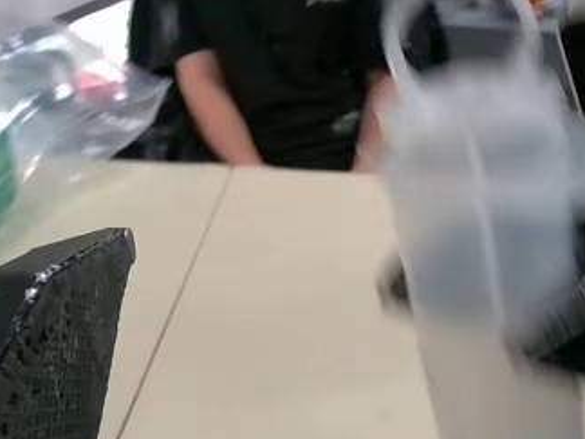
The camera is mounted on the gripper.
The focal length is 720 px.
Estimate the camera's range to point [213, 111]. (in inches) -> I'd estimate 44.3 inches.
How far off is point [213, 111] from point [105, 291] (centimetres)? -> That's roughly 105.2 centimetres.
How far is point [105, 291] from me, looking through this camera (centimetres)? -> Roughly 9.3 centimetres from the viewpoint.
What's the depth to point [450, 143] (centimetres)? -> Around 14.7 centimetres.
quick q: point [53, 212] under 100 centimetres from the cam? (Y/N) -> Y
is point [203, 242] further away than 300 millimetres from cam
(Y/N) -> Y
